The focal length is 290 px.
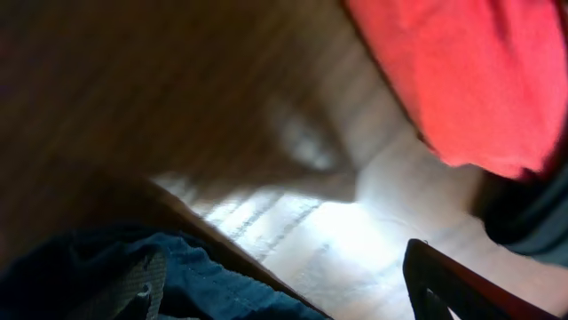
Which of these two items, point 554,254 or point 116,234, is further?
point 554,254

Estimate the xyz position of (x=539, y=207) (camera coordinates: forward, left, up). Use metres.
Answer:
(0.107, -0.096, -0.018)

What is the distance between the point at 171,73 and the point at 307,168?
5.1cm

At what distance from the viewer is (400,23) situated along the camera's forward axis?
0.250 feet

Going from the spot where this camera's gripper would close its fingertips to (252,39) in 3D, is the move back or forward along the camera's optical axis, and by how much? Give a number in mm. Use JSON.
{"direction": "back", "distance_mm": 17}

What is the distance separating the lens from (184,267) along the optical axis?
98mm

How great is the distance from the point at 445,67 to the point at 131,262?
0.337ft

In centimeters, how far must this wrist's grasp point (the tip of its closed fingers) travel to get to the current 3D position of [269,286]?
2.6

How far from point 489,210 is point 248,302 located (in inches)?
4.51

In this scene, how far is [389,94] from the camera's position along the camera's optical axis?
95 millimetres

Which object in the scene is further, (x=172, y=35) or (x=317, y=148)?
(x=317, y=148)

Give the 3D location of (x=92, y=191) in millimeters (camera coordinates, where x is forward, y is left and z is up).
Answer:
(83, 55, -10)

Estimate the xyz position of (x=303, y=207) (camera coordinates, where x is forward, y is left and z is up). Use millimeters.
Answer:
(104, -8, -18)

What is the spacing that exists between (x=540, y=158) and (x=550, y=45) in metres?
0.039

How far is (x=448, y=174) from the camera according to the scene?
4.56 inches

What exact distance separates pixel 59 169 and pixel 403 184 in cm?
11.4

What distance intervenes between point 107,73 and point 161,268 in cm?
6.0

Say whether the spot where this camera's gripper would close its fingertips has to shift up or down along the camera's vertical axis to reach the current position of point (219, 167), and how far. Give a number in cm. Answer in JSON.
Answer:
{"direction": "up", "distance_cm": 3.2}

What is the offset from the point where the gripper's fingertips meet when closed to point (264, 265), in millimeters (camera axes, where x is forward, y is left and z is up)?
(15, 6, -6)

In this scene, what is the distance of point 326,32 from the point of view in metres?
0.082

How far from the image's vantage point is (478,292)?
0.063m

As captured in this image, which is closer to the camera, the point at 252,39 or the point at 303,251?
the point at 252,39

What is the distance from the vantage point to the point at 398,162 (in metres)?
0.107

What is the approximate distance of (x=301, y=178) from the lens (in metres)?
0.099

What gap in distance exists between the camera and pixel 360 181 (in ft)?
0.347
